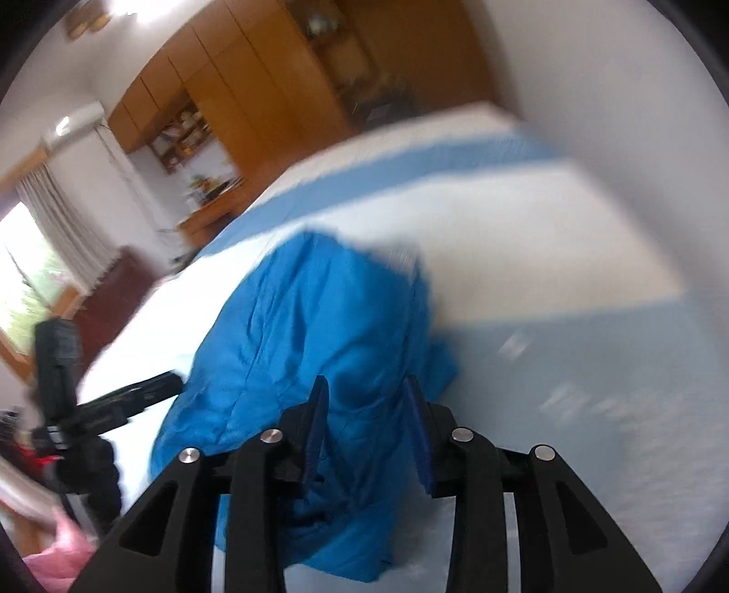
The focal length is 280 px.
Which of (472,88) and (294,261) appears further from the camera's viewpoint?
(472,88)

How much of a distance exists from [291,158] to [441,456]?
8.183 ft

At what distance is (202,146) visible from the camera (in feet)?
7.462

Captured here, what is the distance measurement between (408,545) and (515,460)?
13.7 centimetres

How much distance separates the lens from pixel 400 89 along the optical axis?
1986 mm

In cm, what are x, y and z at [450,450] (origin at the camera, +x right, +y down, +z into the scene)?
(2.5, 4.2, 7.2)

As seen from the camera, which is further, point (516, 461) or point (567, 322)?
point (567, 322)

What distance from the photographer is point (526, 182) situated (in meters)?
0.384

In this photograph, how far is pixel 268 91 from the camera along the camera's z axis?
159.0cm

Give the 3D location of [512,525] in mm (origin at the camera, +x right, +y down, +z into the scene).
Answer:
(93, 136, 117)

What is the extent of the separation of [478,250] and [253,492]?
1.078 ft

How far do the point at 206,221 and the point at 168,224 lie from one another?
53.7cm

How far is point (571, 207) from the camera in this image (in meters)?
0.299

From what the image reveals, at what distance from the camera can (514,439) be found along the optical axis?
6.39 inches

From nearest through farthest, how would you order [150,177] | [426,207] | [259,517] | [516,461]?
[259,517] < [516,461] < [426,207] < [150,177]

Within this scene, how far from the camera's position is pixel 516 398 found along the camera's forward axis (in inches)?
7.17

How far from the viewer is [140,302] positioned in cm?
199.1
